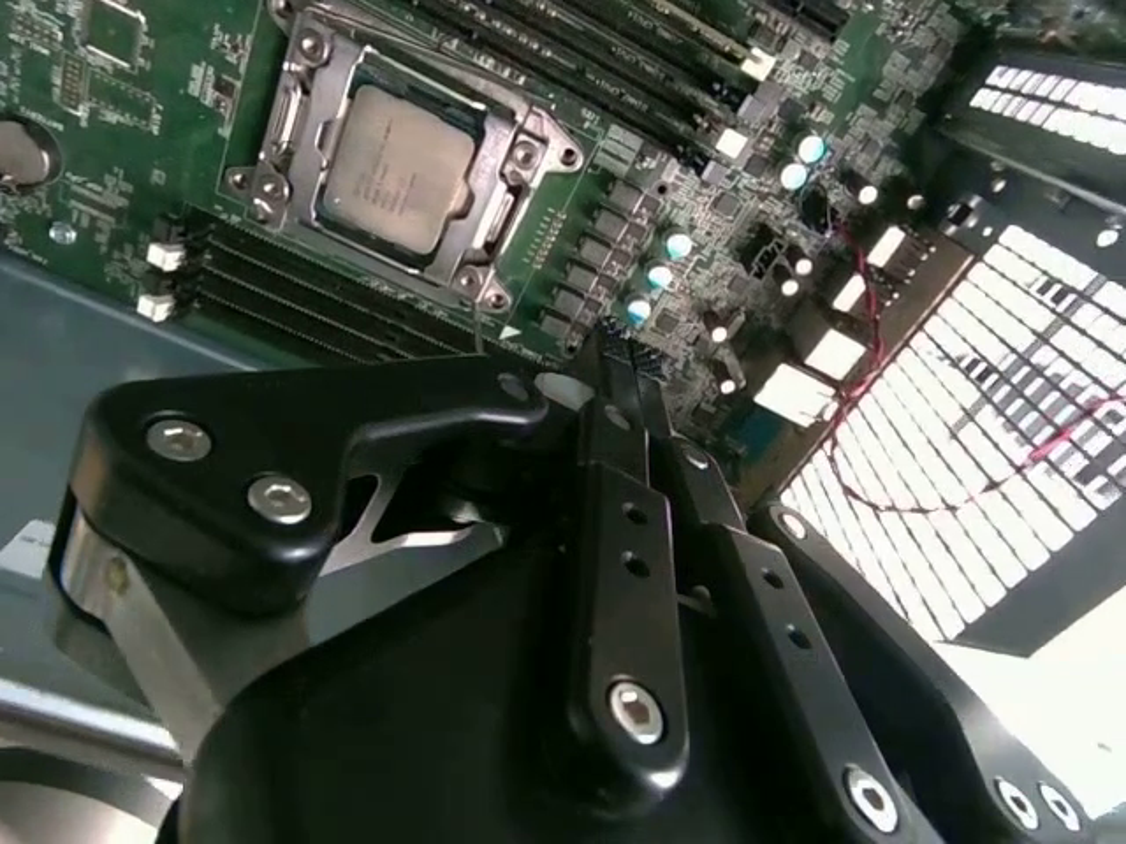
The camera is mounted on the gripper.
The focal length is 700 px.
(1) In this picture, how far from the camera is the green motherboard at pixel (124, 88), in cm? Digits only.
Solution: 21.6
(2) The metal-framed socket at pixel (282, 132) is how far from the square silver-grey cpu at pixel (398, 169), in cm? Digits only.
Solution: 3.7
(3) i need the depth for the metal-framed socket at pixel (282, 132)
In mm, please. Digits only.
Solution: 216
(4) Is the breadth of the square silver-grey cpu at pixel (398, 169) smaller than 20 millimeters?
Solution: No.
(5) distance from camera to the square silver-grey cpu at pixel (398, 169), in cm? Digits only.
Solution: 22.0
